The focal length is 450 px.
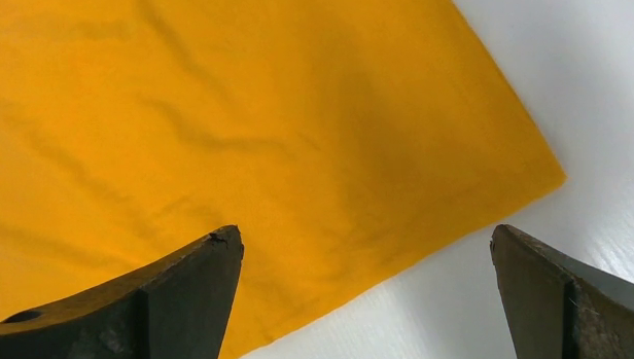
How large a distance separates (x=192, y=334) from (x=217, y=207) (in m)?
0.179

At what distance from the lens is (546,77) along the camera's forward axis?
19.9 cm

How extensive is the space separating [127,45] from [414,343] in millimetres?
267

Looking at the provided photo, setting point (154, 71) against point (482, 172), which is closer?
point (482, 172)

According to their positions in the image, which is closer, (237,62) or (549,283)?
(549,283)

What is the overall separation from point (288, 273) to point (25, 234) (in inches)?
9.26

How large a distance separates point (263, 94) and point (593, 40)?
0.177 metres

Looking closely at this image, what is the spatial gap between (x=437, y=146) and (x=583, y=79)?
74 mm

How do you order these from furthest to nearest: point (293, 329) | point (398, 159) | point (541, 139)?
1. point (293, 329)
2. point (398, 159)
3. point (541, 139)

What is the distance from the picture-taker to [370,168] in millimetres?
242

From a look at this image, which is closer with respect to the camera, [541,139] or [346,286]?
[541,139]

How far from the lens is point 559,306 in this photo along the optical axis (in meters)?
0.092

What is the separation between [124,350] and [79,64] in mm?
309

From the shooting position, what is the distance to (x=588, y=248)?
0.194m

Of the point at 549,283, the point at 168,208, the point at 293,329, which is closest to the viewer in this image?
the point at 549,283

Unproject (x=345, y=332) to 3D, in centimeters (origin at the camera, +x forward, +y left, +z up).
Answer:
(25.3, -1.7, -8.8)

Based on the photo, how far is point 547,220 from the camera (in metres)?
0.202

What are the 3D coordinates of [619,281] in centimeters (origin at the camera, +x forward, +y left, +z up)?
(8.8, -6.5, -2.2)

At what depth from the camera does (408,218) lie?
234 millimetres

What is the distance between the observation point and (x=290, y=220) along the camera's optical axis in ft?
0.870

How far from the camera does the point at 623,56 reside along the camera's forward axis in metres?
0.184

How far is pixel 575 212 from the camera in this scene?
0.196 meters

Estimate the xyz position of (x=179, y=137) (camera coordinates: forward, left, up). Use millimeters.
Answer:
(300, 88, 27)
